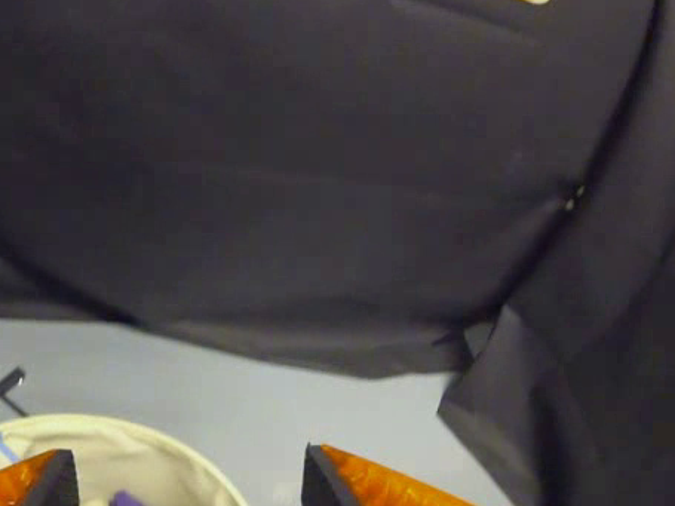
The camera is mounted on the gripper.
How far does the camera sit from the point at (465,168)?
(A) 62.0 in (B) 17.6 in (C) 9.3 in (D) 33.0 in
D
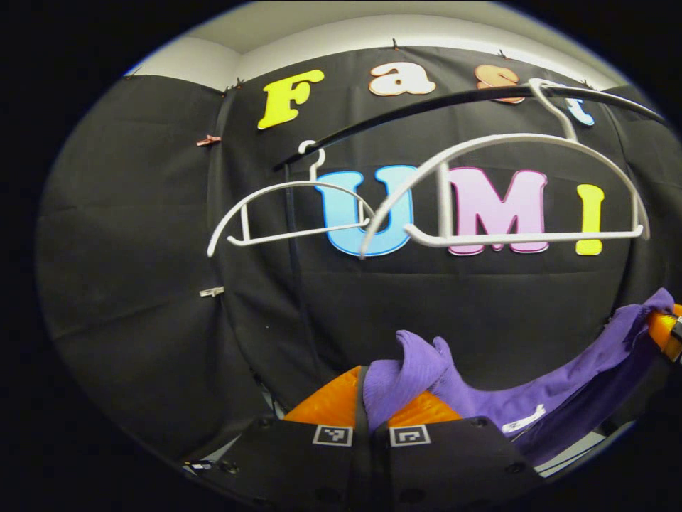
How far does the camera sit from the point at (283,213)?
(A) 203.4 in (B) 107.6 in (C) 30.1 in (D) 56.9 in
C
